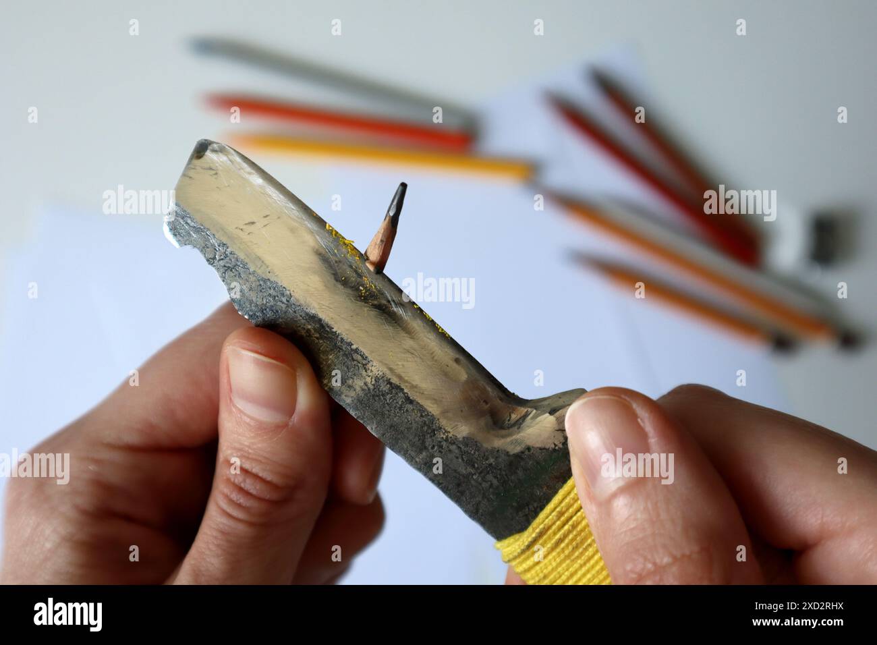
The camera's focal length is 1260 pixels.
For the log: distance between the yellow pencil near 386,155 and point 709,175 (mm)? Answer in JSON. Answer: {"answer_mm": 170}
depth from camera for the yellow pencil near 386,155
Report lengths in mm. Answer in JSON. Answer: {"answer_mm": 653}
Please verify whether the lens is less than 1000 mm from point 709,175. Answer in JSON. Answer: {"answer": true}
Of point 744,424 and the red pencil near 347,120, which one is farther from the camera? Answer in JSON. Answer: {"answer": "red pencil near 347,120"}
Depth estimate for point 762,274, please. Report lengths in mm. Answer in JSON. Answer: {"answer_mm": 646}
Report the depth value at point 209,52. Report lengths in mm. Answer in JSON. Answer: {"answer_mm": 670}
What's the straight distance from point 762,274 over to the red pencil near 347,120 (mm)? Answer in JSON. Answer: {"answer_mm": 228}
